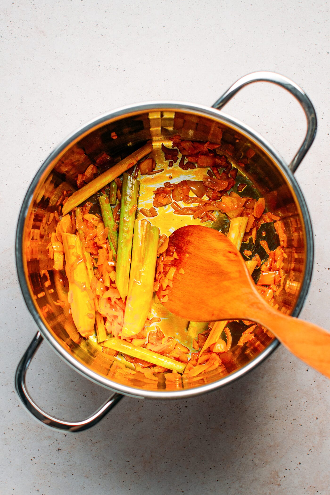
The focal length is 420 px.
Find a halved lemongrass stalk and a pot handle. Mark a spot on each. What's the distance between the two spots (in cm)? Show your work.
Halved lemongrass stalk: pixel (125, 233), depth: about 40.2 cm
Pot handle: pixel (41, 413), depth: about 32.2 cm
Difference in the image plane: about 15.2 cm
Depth difference = 40.2 - 32.2 = 8.0 cm
Straight-line distance = sqrt(difference in the image plane^2 + depth difference^2) = sqrt(15.2^2 + 8.0^2) = 17.2 cm
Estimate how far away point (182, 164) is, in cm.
41.9
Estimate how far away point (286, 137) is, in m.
0.41
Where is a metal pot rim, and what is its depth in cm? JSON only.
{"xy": [136, 110], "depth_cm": 32.0}
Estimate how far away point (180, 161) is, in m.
0.42
